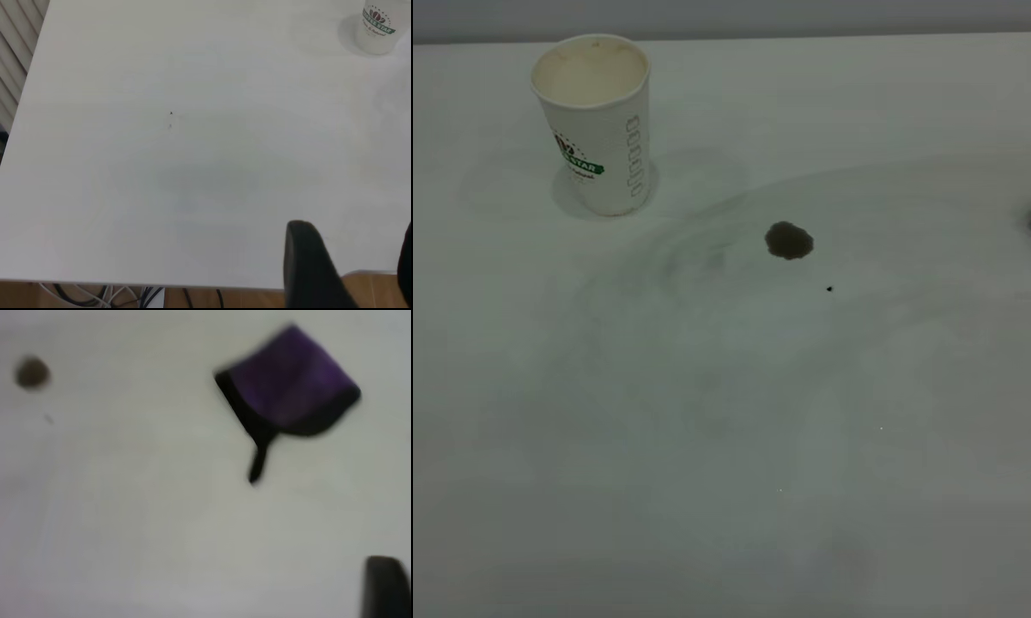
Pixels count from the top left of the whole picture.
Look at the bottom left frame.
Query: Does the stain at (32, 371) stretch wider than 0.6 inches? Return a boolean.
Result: True
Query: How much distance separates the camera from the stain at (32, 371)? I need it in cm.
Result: 57.7
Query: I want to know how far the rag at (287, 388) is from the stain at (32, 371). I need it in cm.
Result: 26.3
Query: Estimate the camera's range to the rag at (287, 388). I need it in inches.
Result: 22.6
